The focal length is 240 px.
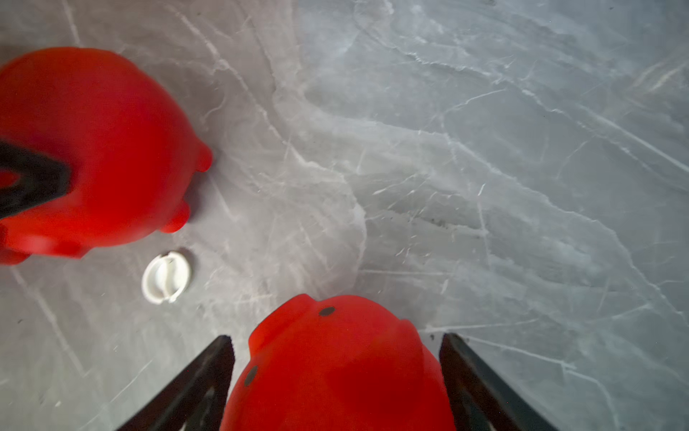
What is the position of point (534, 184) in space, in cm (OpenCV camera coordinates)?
(16.7, -2.1, 20.4)

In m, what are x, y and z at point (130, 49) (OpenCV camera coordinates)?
(-0.233, -0.170, 0.273)

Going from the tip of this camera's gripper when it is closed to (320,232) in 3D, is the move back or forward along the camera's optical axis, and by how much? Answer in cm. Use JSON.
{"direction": "forward", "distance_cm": 10.5}

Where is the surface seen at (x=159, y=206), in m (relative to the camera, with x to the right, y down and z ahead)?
(-0.115, -0.002, 0.157)

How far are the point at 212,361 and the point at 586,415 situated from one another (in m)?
0.230

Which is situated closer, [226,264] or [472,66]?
[226,264]

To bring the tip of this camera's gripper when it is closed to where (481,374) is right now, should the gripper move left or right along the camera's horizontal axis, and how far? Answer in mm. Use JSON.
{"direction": "right", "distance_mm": 42}

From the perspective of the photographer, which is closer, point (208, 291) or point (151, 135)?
point (151, 135)

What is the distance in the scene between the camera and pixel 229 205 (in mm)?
212

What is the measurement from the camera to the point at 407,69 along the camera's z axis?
0.247 metres

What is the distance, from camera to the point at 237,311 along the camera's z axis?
0.185 meters

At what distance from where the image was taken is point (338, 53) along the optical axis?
0.846ft

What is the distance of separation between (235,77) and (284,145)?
3.82 inches

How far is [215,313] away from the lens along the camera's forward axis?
186mm

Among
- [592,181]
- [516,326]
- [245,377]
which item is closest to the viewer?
[245,377]

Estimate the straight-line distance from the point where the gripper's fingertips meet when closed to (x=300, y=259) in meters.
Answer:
0.105

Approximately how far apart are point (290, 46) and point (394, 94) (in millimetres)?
126

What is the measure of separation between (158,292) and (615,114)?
0.422m

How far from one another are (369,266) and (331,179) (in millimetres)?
77

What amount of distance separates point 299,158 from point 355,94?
0.085m

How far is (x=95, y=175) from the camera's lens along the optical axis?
0.409 feet

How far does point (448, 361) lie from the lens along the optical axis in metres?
0.090

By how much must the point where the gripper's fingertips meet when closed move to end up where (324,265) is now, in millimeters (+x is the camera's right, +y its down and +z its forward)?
(-11, -10, 97)

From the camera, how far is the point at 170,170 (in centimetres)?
15.6

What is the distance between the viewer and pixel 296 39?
267 mm

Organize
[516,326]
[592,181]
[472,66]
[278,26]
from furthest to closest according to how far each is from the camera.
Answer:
[278,26]
[472,66]
[592,181]
[516,326]
